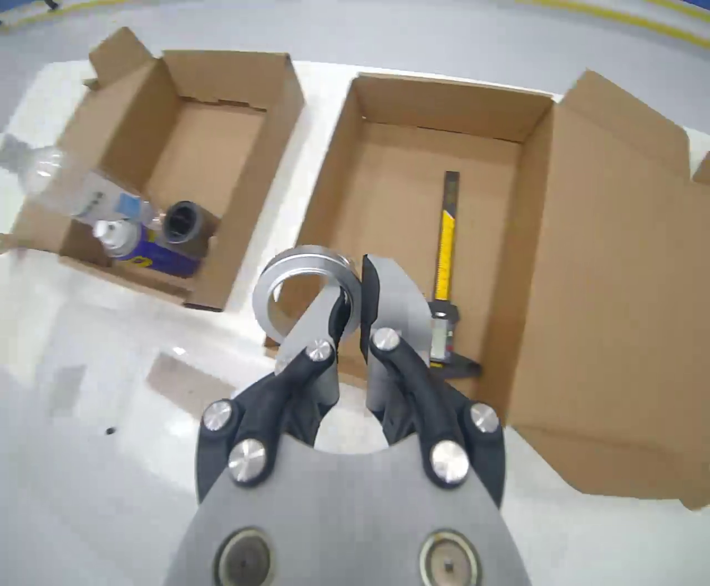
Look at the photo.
In this photo, of pixel 463,292 and pixel 142,183, the one closer to the camera is pixel 463,292.
Pixel 95,259 sits 34.5 cm from the camera.
Looking at pixel 468,59 and pixel 226,177, what sits nearer the lens is pixel 226,177.
